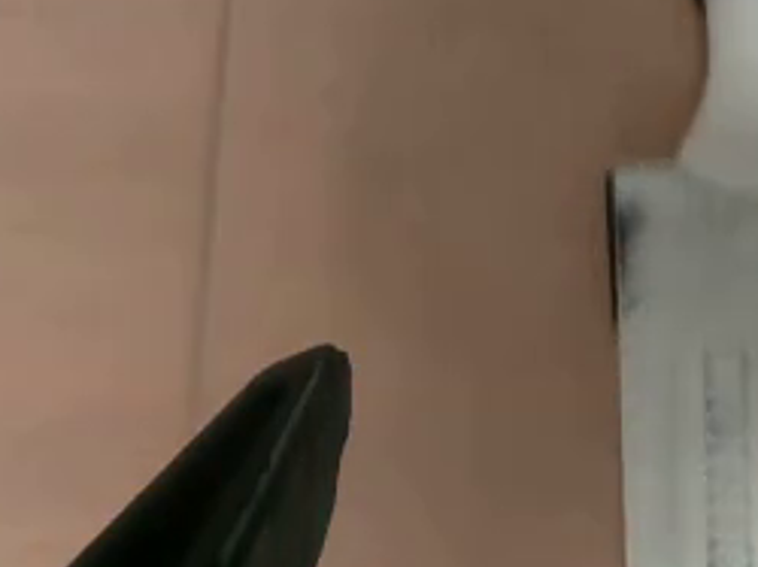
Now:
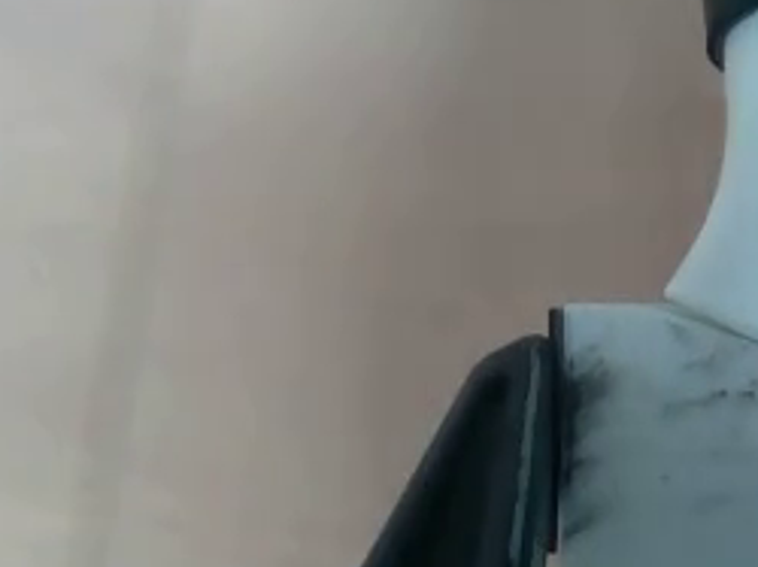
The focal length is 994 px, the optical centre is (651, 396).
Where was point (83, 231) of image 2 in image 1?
out of view
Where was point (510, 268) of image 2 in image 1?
[551, 42]
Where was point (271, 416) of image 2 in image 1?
[340, 172]
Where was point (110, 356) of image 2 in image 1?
[192, 114]
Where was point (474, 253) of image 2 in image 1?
[518, 27]
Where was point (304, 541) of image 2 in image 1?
[375, 280]
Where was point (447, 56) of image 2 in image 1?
out of view
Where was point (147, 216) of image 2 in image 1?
out of view
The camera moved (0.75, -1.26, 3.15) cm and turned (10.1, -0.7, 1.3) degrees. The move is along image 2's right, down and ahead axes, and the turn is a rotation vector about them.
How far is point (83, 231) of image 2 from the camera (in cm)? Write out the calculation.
In image 1: out of view, so can't triangulate
Estimated depth ~ 20.6 cm
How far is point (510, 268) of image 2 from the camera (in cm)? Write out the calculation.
In image 1: (551, 42)
Lens distortion: small
Corrected for the turn = (551, 42) rotated by (-10.1, 0.7, -1.3) degrees = (562, 232)
Disparity in x = 562 - 510 = 52 px
Pixels from centre = 562 - 651 = -89 px
Depth = (focal length * move right - pixels from centre * move ahead) / disparity = (994 * 0.75 - (-89) * 3.15) / 52 = (745.5 - (-280.35)) / 52 = 1025.85 / 52 = 19.7 cm
